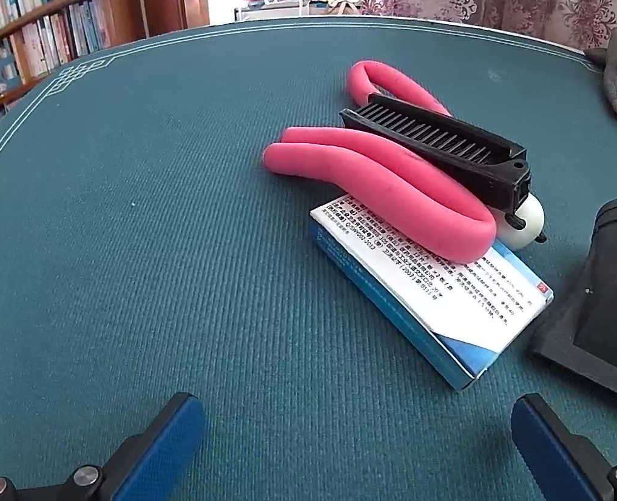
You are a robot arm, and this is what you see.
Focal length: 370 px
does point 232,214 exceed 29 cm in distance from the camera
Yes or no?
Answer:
no
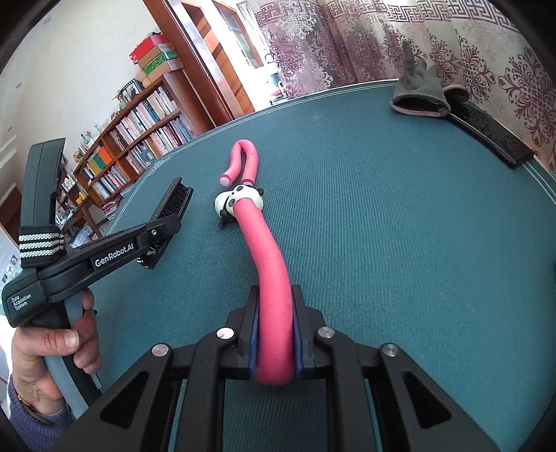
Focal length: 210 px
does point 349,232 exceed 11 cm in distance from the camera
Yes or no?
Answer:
yes
